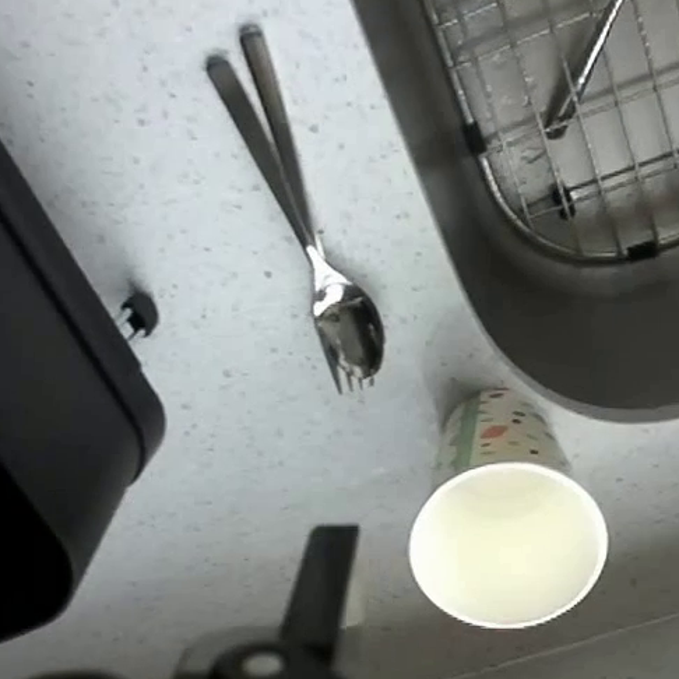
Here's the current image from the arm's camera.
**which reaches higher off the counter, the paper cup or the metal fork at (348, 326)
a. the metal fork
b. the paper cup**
b

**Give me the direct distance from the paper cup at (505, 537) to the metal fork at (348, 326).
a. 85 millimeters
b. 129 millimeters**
b

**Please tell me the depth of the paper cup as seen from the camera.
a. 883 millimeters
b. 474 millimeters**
b

